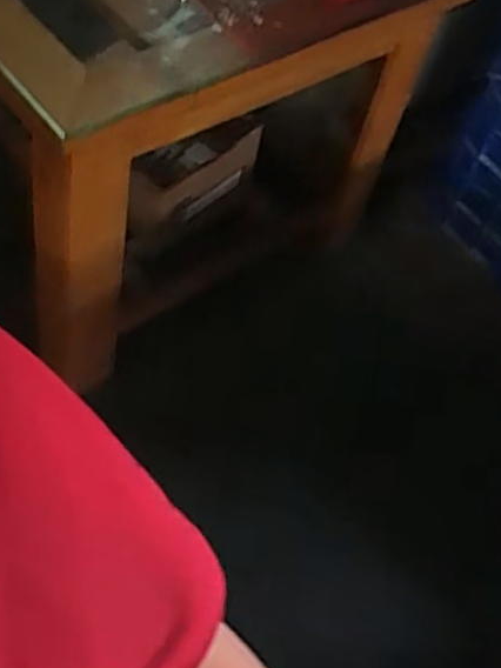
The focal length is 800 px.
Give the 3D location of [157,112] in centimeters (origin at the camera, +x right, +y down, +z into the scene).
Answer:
(-8.2, -19.3, 67.8)

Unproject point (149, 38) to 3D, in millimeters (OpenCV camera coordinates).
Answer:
(-94, -275, 722)

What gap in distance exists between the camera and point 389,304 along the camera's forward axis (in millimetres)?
1127

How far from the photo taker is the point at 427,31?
902 mm

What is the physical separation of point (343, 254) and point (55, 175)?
0.533m

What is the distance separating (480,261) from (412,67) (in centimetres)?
26.1

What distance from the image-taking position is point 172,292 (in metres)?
1.082

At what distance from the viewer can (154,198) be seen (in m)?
0.985

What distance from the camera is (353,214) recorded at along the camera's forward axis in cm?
113.2

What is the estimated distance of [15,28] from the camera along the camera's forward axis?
70.0 cm

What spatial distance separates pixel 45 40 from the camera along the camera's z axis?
2.305 feet

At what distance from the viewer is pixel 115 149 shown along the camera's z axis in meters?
0.697

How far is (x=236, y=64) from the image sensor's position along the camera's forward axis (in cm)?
70.5

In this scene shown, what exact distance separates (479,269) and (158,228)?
0.417 m

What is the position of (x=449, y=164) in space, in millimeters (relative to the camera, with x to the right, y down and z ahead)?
(254, -220, 1049)
